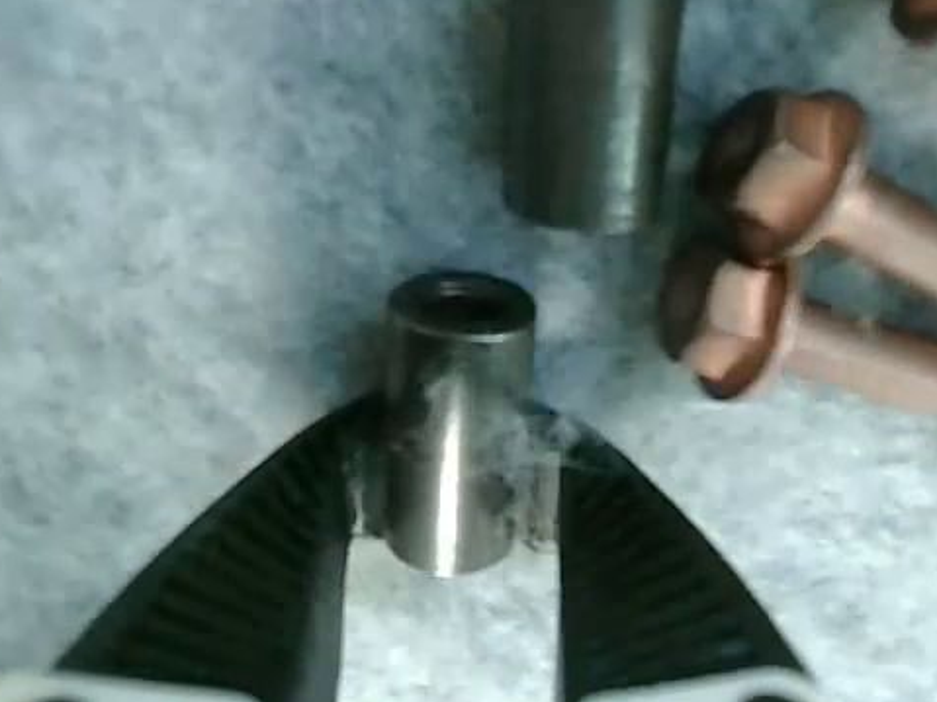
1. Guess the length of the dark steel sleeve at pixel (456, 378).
1.4 in
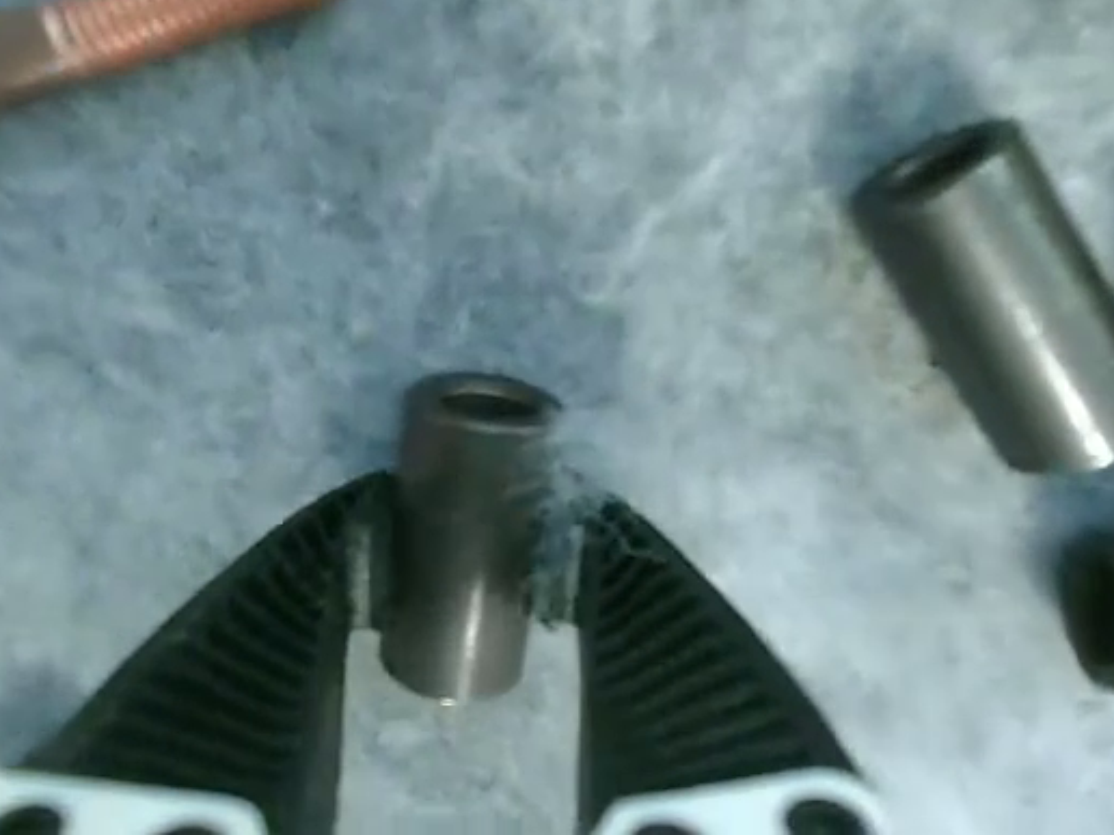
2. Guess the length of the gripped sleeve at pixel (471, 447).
1.5 in
